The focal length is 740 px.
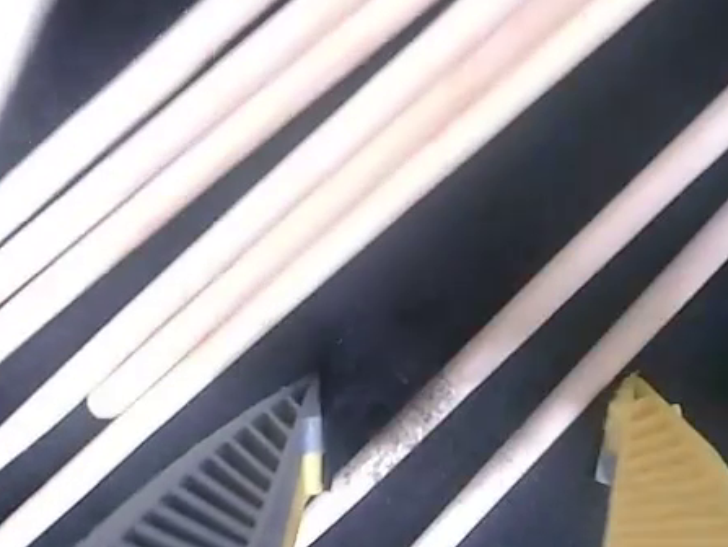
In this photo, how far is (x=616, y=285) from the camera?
0.118 metres

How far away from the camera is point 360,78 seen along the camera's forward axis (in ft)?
0.356

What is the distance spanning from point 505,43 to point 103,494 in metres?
0.106

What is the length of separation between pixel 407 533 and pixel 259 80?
86 millimetres

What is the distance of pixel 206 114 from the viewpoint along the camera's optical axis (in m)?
0.111

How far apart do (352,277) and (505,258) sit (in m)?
0.025

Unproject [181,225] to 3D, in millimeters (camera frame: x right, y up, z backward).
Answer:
(-29, 8, -119)

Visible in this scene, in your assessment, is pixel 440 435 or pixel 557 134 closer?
pixel 557 134

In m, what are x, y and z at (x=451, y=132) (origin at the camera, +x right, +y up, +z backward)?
(0.013, 0.021, -0.110)

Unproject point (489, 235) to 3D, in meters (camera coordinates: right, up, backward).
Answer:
(0.020, 0.006, -0.116)

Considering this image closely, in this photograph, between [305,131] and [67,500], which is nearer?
[305,131]

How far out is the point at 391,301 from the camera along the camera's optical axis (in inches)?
4.79

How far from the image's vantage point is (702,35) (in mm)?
103

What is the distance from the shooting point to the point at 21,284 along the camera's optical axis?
12.4 centimetres

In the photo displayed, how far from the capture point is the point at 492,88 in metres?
0.107

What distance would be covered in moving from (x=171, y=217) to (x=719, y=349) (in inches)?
3.63

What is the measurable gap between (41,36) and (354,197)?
5.0 centimetres

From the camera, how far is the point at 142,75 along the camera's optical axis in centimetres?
11.0

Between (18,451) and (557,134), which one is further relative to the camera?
(18,451)

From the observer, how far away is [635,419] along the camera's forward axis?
10.9cm
